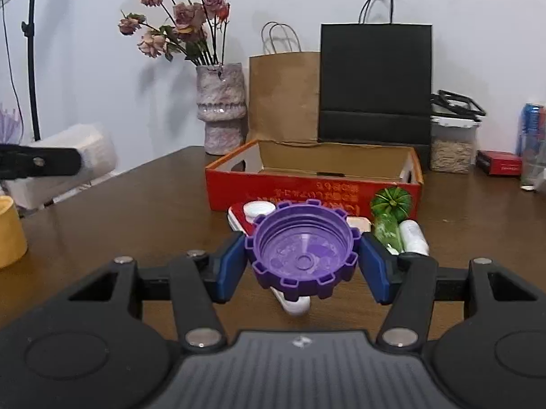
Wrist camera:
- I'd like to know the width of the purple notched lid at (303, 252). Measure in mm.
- Around 45 mm across.
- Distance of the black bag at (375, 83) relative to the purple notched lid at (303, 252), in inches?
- I'd say 24.2 in.
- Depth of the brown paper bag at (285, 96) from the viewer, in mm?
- Maybe 815 mm.
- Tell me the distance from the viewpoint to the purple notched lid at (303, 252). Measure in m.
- It's about 0.137 m away.
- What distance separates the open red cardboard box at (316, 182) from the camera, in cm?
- I'd estimate 46.5 cm.
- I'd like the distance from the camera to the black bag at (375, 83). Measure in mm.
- 698 mm.
